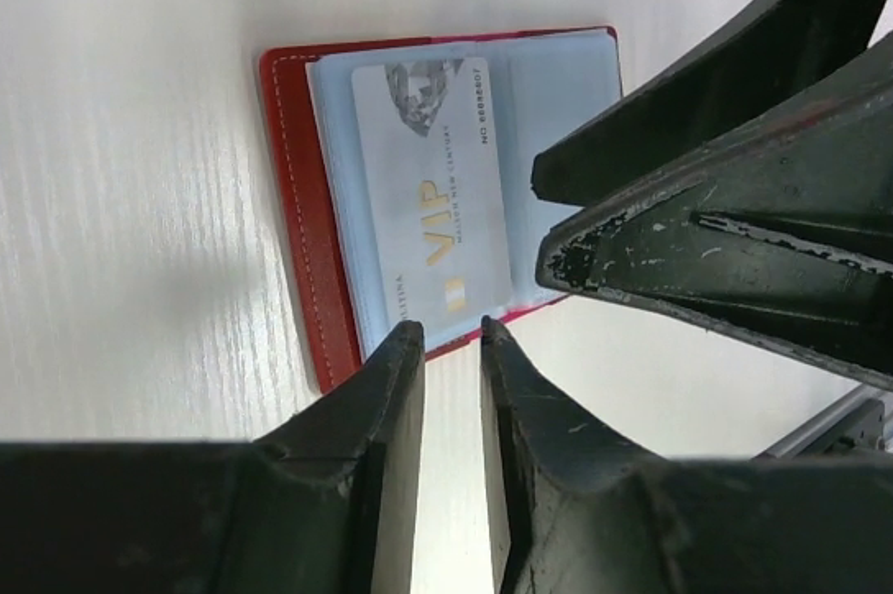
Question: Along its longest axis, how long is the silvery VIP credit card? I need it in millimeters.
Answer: 87mm

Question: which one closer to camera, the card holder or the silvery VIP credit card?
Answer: the silvery VIP credit card

